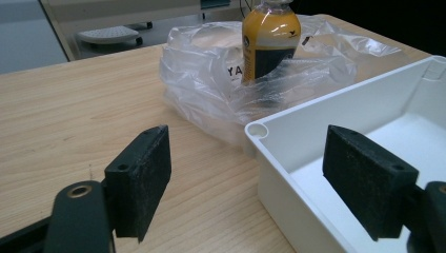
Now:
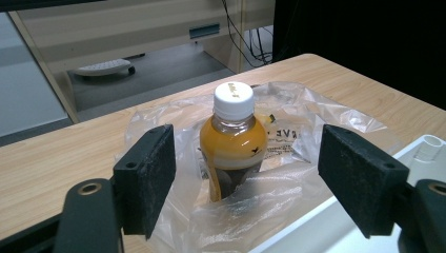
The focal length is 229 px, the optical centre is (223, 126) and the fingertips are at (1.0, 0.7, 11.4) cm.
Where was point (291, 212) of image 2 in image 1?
[320, 87]
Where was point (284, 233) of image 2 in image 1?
[313, 102]
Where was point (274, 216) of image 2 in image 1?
[305, 87]
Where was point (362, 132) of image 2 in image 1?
[376, 56]
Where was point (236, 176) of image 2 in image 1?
[273, 57]
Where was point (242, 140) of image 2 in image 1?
[281, 22]
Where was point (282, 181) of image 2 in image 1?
[313, 63]
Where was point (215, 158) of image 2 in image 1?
[256, 39]
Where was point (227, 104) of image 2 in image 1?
out of view
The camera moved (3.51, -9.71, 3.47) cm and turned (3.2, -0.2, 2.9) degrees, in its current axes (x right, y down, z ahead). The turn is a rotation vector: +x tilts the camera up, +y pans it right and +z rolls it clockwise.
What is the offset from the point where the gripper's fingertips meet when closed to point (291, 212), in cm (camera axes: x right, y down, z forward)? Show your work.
Same point in image 1: (320, 87)
Lens distortion: small
Without the rotation = (320, 87) rotated by (-3.2, 0.2, -2.9) degrees = (318, 95)
Disparity in y = 95 - 212 = -117 px
Pixels from centre = 95 - 126 = -31 px
Depth = (focal length * move down - pixels from centre * move ahead) / disparity = (229 * (-9.71) - (-31) * 3.47) / (-117) = (-2223.59 - (-107.57)) / (-117) = -2116.02 / (-117) = 18.1 cm
Right of the camera = (x - centre x) * depth / focal length = (291 - 223) * 18.1 / 229 = 5.4 cm
Down from the camera = (y - centre y) * depth / focal length = (212 - 126) * 18.1 / 229 = 6.8 cm
Offset = (right, down, depth) - fingertips = (5.4, 6.8, 18.1) - (1.0, 0.7, 11.4) = (4.4, 6.1, 6.7) cm
If I closed now, would that point be between the fingertips? no
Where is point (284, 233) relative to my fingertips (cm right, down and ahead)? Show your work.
Same point in image 1: (313, 102)
Lens distortion: small
Without the rotation = (313, 102) rotated by (-3.2, 0.2, -2.9) degrees = (312, 110)
Disparity in y = 110 - 233 = -123 px
Pixels from centre = 110 - 126 = -16 px
Depth = (focal length * move down - pixels from centre * move ahead) / disparity = (229 * (-9.71) - (-16) * 3.47) / (-123) = (-2223.59 - (-55.52)) / (-123) = -2168.07 / (-123) = 17.6 cm
Right of the camera = (x - centre x) * depth / focal length = (284 - 223) * 17.6 / 229 = 4.7 cm
Down from the camera = (y - centre y) * depth / focal length = (233 - 126) * 17.6 / 229 = 8.2 cm
Offset = (right, down, depth) - fingertips = (4.7, 8.2, 17.6) - (1.0, 0.7, 11.4) = (3.7, 7.5, 6.2) cm
If I closed now, would that point be between the fingertips? no
